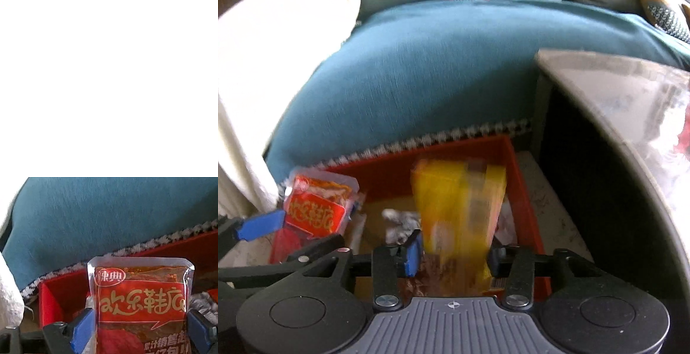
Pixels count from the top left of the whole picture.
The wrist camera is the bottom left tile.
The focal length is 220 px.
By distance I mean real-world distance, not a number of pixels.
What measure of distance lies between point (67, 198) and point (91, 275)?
102mm

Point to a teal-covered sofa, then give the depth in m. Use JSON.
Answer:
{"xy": [154, 177], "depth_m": 0.228}

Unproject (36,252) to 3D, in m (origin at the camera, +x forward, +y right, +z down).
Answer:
(0.226, -0.079, -0.014)

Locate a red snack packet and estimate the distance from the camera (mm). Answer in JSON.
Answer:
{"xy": [142, 317], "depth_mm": 145}

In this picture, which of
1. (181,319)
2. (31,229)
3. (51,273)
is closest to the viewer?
(181,319)

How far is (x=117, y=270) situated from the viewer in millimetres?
164

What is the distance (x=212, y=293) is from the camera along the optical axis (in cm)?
23.2

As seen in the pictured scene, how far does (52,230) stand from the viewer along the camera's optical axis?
8.71 inches

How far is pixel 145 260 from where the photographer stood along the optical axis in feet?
0.542

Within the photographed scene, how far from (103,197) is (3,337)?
0.177 metres

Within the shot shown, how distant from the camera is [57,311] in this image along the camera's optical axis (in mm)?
261

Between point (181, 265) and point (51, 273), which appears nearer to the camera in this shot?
point (181, 265)

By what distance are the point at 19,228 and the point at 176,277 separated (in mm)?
174

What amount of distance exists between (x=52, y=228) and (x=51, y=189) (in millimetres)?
47

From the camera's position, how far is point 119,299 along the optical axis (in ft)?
0.501

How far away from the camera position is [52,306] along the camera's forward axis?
9.89 inches

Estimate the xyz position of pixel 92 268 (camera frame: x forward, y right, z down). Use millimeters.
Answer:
(167, -13, 3)

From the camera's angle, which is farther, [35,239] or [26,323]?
[26,323]

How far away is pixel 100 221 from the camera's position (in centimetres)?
22.8
